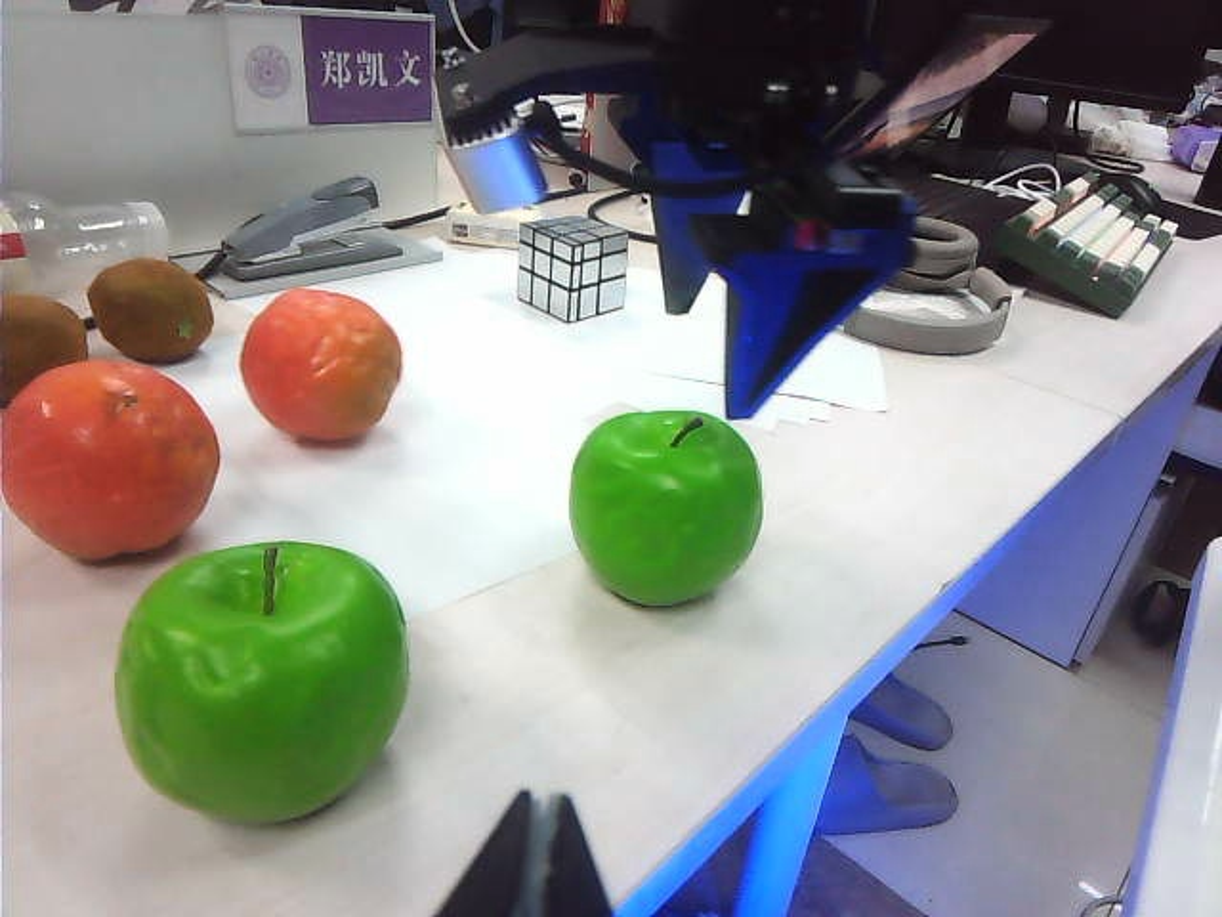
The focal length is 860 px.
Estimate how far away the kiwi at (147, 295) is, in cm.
47.8
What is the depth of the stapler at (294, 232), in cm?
63.2
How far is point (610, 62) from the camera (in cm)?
25.2
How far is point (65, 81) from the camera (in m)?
0.567
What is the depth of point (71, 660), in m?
0.304
